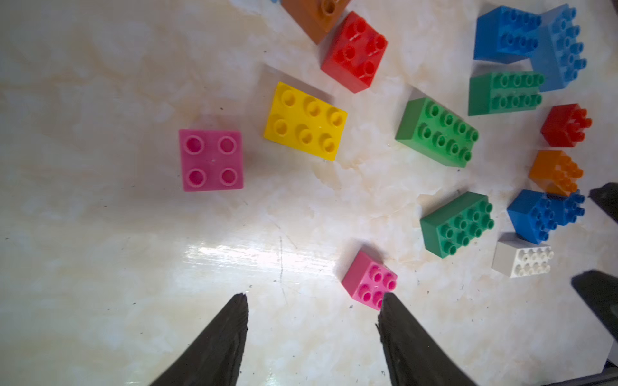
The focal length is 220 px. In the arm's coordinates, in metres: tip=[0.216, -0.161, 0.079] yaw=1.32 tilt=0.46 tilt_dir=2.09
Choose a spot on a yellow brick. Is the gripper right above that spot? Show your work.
Yellow brick: at (305, 125)
Spot straight below the gripper: (280, 246)
Gap right in the picture ~ 0.012 m
Gap up in the picture ~ 0.077 m
Picture right, in the arm's axes = (cos(yaw), sin(yaw)) = (cos(1.32), sin(1.32)) = (0.248, 0.969)
Picture up, in the arm's axes = (-sin(yaw), cos(yaw)) = (-0.969, 0.248)
Move = gap right * picture right + gap up * picture up = 0.012 * (0.248, 0.969) + 0.077 * (-0.969, 0.248) = (-0.072, 0.031) m
Goal = tip + move = (0.216, -0.161) + (-0.072, 0.031) = (0.144, -0.130) m
Distance to move = sqrt((-0.072)**2 + 0.031**2) = 0.078 m
Lined up (within 0.02 m)? 0.078 >= 0.02, so no
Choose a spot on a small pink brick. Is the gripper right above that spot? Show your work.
Small pink brick: at (370, 279)
Spot straight below the gripper: (280, 246)
Gap right in the picture ~ 0.065 m
Gap up in the picture ~ -0.028 m
Picture right, in the arm's axes = (cos(yaw), sin(yaw)) = (cos(1.32), sin(1.32)) = (0.248, 0.969)
Picture up, in the arm's axes = (-sin(yaw), cos(yaw)) = (-0.969, 0.248)
Move = gap right * picture right + gap up * picture up = 0.065 * (0.248, 0.969) + (-0.028) * (-0.969, 0.248) = (0.043, 0.056) m
Goal = tip + move = (0.216, -0.161) + (0.043, 0.056) = (0.259, -0.105) m
Distance to move = sqrt(0.043**2 + 0.056**2) = 0.071 m
Lined up (within 0.02 m)? 0.071 >= 0.02, so no
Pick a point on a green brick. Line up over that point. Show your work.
Green brick: at (458, 223)
Spot straight below the gripper: (280, 246)
Gap right in the picture ~ 0.148 m
Gap up in the picture ~ 0.006 m
Picture right, in the arm's axes = (cos(yaw), sin(yaw)) = (cos(1.32), sin(1.32)) = (0.248, 0.969)
Picture up, in the arm's axes = (-sin(yaw), cos(yaw)) = (-0.969, 0.248)
Move = gap right * picture right + gap up * picture up = 0.148 * (0.248, 0.969) + 0.006 * (-0.969, 0.248) = (0.031, 0.145) m
Goal = tip + move = (0.216, -0.161) + (0.031, 0.145) = (0.247, -0.016) m
Distance to move = sqrt(0.031**2 + 0.145**2) = 0.148 m
Lined up to begin with (within 0.02 m)? 0.148 >= 0.02, so no
